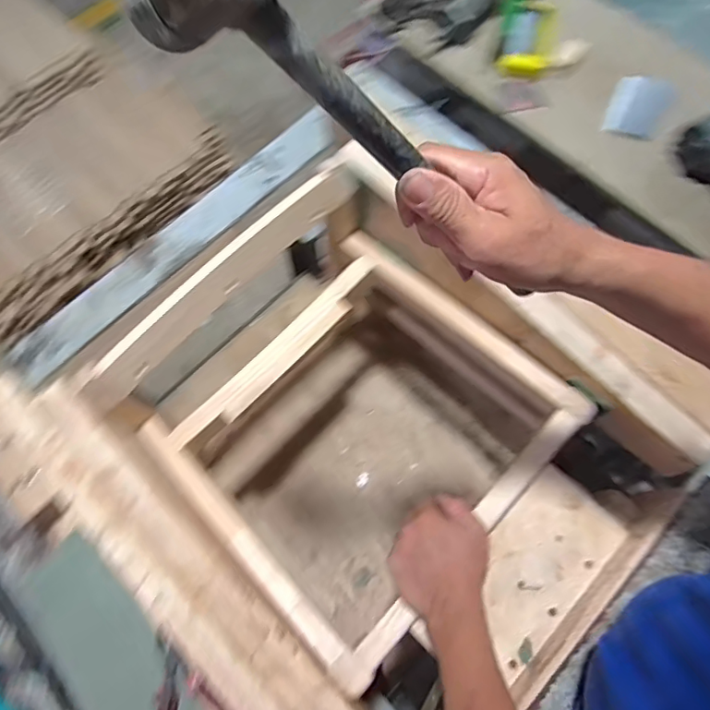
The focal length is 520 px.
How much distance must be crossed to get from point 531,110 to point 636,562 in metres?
0.576

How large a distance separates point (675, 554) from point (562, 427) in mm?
164

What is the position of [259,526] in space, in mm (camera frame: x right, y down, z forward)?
(-182, 325, 992)

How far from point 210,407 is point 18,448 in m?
0.235

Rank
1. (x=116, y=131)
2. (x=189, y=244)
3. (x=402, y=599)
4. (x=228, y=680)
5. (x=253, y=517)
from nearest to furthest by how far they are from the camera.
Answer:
(x=228, y=680)
(x=402, y=599)
(x=189, y=244)
(x=253, y=517)
(x=116, y=131)

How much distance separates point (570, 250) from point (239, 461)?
85.3 cm

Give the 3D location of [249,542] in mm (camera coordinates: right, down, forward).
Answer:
(-126, 221, 619)

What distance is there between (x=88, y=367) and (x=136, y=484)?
143 millimetres

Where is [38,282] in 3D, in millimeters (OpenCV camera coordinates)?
(-780, -177, 1228)

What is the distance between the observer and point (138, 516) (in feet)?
1.735

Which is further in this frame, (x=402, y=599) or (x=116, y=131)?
(x=116, y=131)

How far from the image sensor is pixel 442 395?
1.100m

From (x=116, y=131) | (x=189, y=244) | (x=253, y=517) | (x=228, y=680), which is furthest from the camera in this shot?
(x=116, y=131)

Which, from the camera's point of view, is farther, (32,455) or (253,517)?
(253,517)

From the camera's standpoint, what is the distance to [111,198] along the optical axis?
1278mm

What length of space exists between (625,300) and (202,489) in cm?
52.1

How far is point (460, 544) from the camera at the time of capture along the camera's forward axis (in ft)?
1.905

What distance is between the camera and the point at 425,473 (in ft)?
3.456

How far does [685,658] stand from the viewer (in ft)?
1.105

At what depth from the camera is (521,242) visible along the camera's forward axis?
31.4cm

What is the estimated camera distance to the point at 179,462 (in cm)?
66.5

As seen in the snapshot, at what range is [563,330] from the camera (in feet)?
2.056

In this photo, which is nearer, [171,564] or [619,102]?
[171,564]
